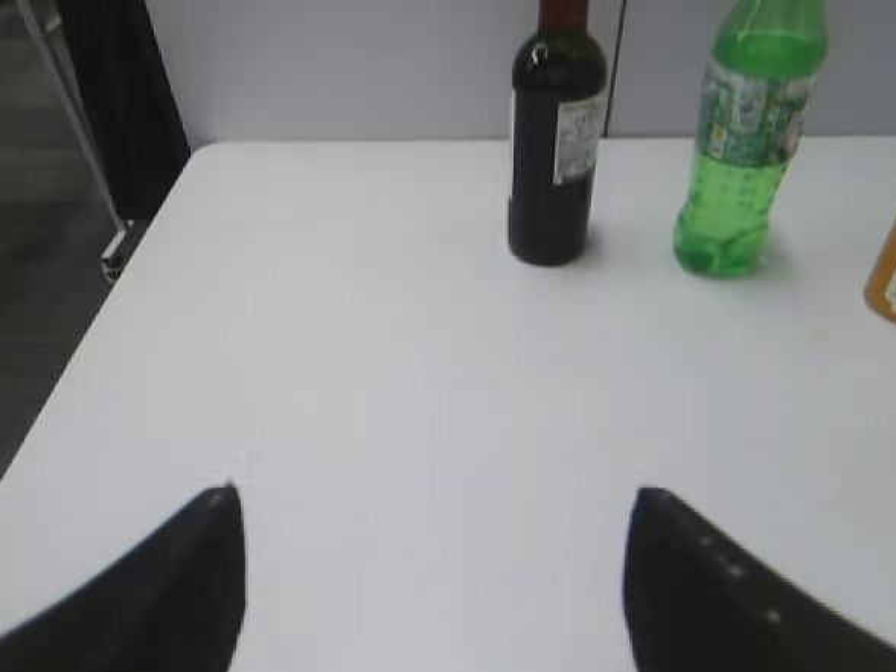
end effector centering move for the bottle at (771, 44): 0.196 m right, then 0.082 m up.
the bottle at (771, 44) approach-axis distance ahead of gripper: 0.359 m.
